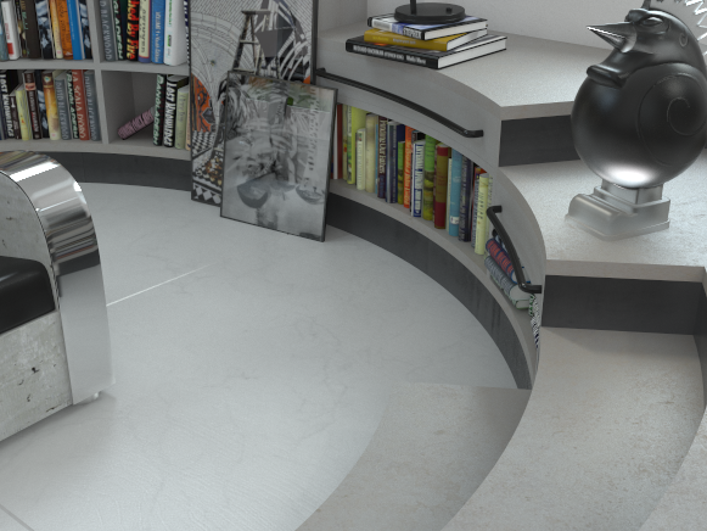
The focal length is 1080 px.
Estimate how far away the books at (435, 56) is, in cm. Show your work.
Opposite edges: (345, 48), (506, 48)
Physical span ≈ 53.2 cm
Span in the image = 506 − 345 = 161 px
Depth = focal length × physical span / span in the image = 1080 × 53.2 / 161 = 356.9 cm
